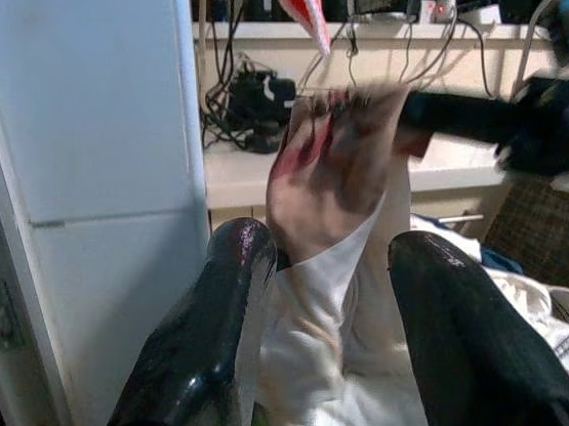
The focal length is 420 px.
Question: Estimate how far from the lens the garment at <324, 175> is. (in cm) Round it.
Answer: approximately 28 centimetres

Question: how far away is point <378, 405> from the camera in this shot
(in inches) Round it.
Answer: approximately 12 inches

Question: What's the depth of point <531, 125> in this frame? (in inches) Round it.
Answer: approximately 9 inches

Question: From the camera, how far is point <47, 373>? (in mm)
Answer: approximately 357 millimetres

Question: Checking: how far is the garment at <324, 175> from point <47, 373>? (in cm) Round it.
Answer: approximately 29 centimetres

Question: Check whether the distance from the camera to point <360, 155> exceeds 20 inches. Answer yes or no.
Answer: no

